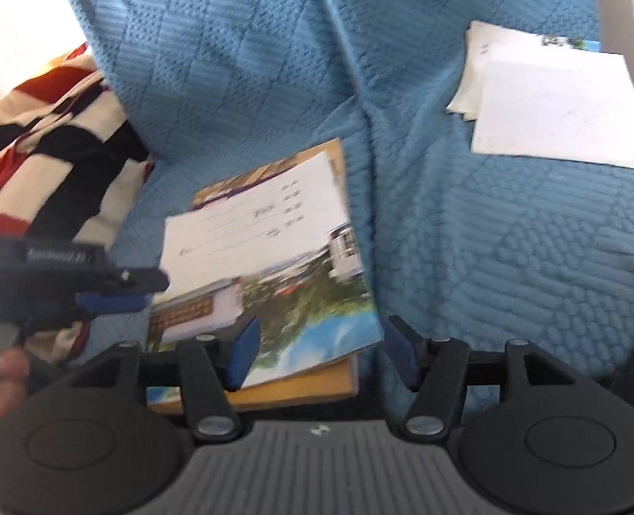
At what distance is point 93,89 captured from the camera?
47.7cm

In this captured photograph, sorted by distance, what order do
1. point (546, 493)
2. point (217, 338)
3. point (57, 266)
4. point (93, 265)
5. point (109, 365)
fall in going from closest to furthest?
point (546, 493) < point (109, 365) < point (217, 338) < point (57, 266) < point (93, 265)

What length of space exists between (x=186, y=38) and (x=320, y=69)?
0.193 metres

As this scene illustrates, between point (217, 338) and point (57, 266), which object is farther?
point (57, 266)

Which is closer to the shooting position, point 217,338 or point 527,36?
point 217,338

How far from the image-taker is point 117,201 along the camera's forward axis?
1.558 feet

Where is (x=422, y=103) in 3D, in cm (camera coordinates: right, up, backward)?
(12.2, 17.7, -37.2)

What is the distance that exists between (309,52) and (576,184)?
1.112ft

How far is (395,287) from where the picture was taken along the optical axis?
0.240 metres

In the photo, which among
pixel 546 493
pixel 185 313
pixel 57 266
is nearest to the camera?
pixel 546 493

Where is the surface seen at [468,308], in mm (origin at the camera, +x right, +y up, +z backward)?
(95, -33, -207)

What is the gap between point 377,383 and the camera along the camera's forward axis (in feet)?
0.653

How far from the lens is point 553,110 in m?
0.276

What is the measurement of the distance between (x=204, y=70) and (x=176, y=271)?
310mm

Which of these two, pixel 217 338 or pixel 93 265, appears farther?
pixel 93 265

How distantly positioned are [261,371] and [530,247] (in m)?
0.193

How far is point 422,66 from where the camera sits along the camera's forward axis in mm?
376

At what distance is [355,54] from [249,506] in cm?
42.5

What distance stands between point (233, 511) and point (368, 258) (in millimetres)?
239

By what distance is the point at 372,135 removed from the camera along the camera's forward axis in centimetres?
37.9

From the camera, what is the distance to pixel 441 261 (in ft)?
0.772

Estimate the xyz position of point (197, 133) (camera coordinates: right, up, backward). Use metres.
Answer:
(-0.181, 0.185, -0.494)

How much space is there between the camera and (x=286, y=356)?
0.194m
